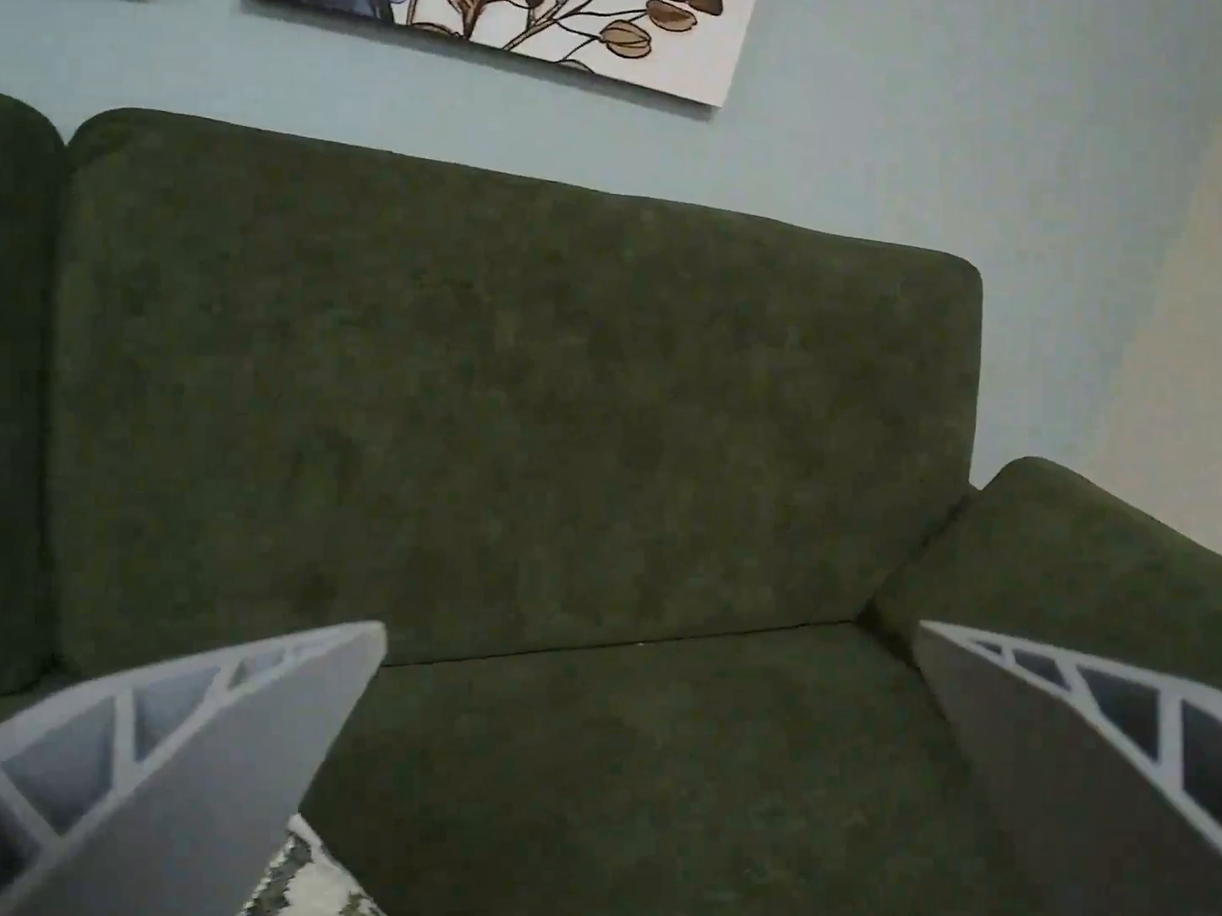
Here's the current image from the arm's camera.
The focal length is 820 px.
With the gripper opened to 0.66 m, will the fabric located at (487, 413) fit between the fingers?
yep
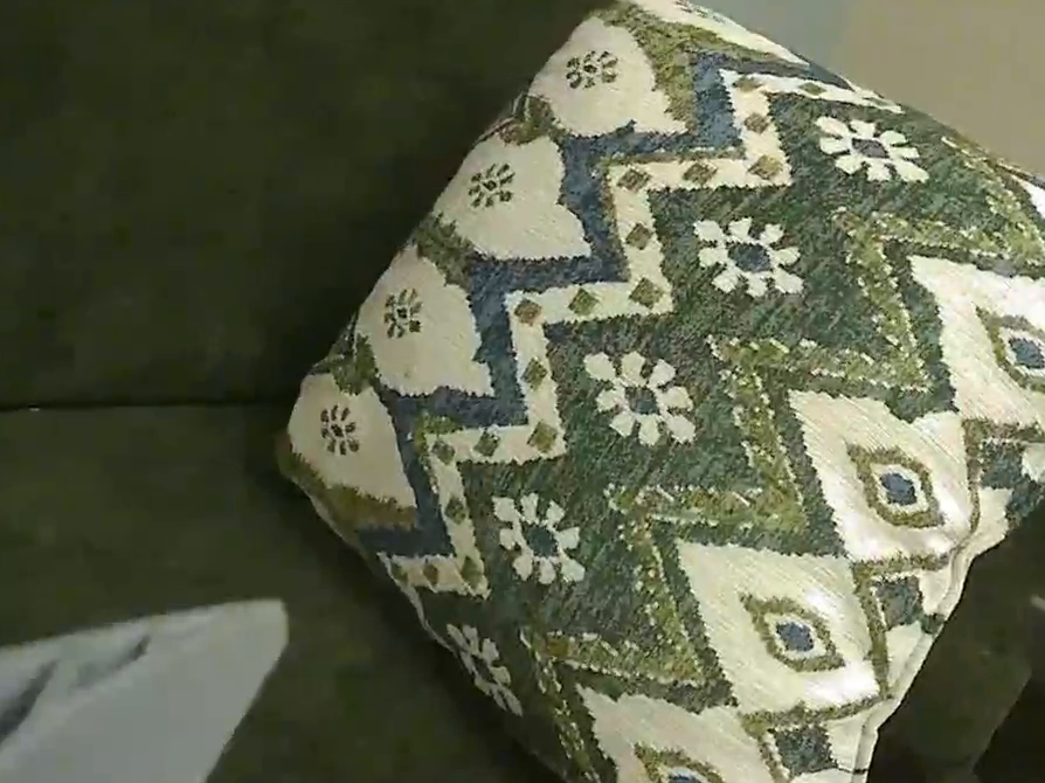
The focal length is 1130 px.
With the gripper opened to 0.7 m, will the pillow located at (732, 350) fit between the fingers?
yep
